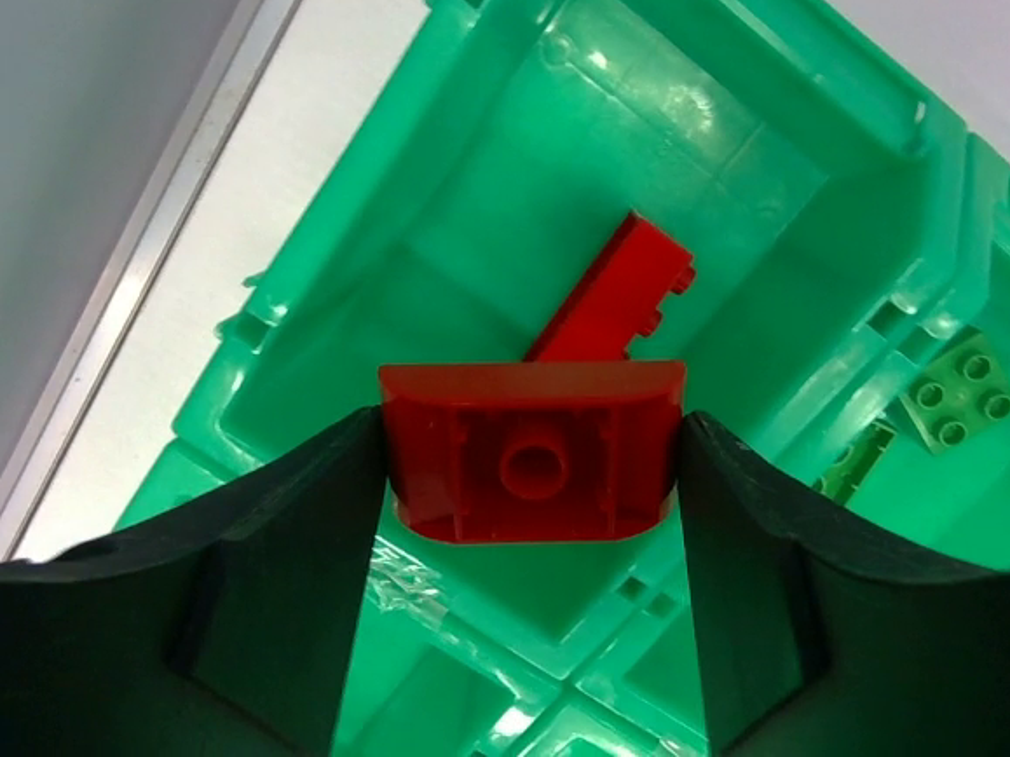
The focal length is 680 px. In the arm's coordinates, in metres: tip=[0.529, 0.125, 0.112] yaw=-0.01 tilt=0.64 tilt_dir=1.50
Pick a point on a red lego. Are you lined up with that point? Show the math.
Red lego: pixel (510, 452)
Spot straight below the gripper: (526, 426)
Error right in the image ≈ -0.003 m
Error up in the image ≈ 0.006 m (measured parallel to the ground, though from here the point appears below the landing spot)
Image right, in the arm's axes = (cos(yaw), sin(yaw)) = (cos(-0.01), sin(-0.01)) = (1.000, -0.010)
Image up, in the arm's axes = (-sin(yaw), cos(yaw)) = (0.010, 1.000)
Move = error right × image right + error up × image up = -0.003 × (1.000, -0.010) + 0.006 × (0.010, 1.000) = (-0.003, 0.006) m
Target = tip + move = (0.529, 0.125) + (-0.003, 0.006) = (0.526, 0.131) m
Length of the move = √((-0.003)² + 0.006²) = 0.007 m
Lined up (within 0.02 m)? 0.007 < 0.02, so yes
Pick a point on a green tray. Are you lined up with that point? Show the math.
Green tray: pixel (602, 68)
Spot straight below the gripper: (526, 426)
Error right in the image ≈ 0.023 m
Error up in the image ≈ 0.085 m
Image right, in the arm's axes = (cos(yaw), sin(yaw)) = (cos(-0.01), sin(-0.01)) = (1.000, -0.010)
Image up, in the arm's axes = (-sin(yaw), cos(yaw)) = (0.010, 1.000)
Move = error right × image right + error up × image up = 0.023 × (1.000, -0.010) + 0.085 × (0.010, 1.000) = (0.024, 0.085) m
Target = tip + move = (0.529, 0.125) + (0.024, 0.085) = (0.553, 0.210) m
Length of the move = √(0.024² + 0.085²) = 0.088 m
Lined up (within 0.02 m)? 0.088 ≥ 0.02, so no
